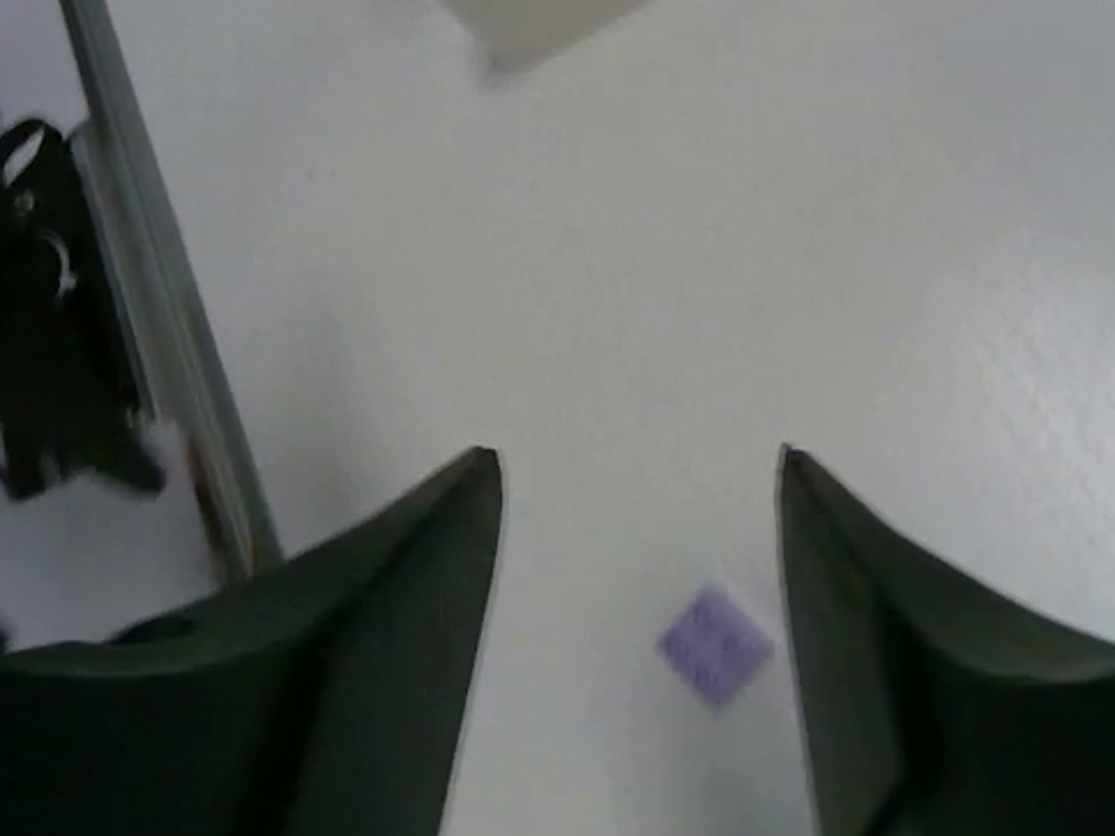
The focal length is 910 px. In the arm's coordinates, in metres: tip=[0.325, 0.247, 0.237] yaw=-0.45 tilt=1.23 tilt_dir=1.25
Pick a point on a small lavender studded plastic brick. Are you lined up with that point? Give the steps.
Small lavender studded plastic brick: pixel (715, 648)
Spot straight below the gripper: (851, 580)
Offset right in the picture ≈ -0.051 m
Offset up in the picture ≈ -0.026 m
Picture right, in the arm's axes = (cos(yaw), sin(yaw)) = (cos(-0.45), sin(-0.45)) = (0.900, -0.435)
Picture up, in the arm's axes = (-sin(yaw), cos(yaw)) = (0.435, 0.900)
Move = offset right * picture right + offset up * picture up = -0.051 * (0.900, -0.435) + (-0.026) * (0.435, 0.900) = (-0.057, -0.001) m
Target = tip + move = (0.325, 0.247) + (-0.057, -0.001) = (0.268, 0.246) m
Length of the move = sqrt((-0.057)^2 + (-0.001)^2) = 0.057 m
Lined up (within 0.02 m)? 0.057 >= 0.02, so no
